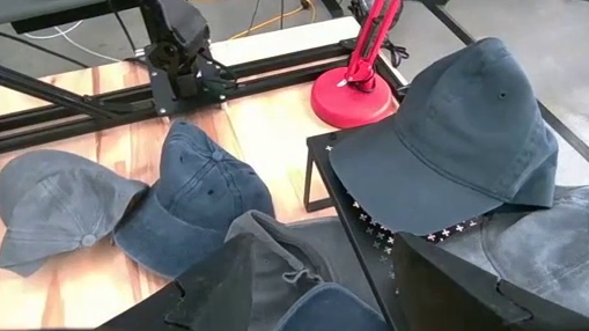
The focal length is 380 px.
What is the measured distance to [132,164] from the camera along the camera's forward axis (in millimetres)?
613

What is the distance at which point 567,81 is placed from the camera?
6.923 ft

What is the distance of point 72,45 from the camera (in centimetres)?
218.8

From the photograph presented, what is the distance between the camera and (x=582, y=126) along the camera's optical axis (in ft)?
6.204

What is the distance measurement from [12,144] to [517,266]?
0.734 meters

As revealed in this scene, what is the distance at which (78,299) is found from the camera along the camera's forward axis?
1.553 feet

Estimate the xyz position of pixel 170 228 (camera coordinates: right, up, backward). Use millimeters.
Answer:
(-166, -85, -499)

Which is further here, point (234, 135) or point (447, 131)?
point (234, 135)

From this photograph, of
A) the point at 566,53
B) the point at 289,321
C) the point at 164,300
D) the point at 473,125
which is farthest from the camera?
the point at 566,53

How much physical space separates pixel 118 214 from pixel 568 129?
83.71 inches

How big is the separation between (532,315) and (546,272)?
10.80 inches

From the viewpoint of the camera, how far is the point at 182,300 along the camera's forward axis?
0.065m

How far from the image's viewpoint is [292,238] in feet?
1.468

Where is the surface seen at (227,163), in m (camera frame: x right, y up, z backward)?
(-0.105, 0.002, -0.588)

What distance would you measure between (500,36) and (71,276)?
263.4cm

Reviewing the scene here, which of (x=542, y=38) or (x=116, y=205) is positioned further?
(x=542, y=38)

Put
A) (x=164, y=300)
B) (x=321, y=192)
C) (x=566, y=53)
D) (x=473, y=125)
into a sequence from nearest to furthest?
1. (x=164, y=300)
2. (x=473, y=125)
3. (x=321, y=192)
4. (x=566, y=53)

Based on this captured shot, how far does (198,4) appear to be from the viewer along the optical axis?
8.383 ft

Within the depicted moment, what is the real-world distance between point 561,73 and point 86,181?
250.0cm

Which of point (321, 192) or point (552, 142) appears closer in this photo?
point (552, 142)

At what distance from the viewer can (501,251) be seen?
308 mm

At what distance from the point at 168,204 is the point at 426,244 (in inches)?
18.55

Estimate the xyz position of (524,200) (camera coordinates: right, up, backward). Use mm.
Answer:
(209, -32, -340)
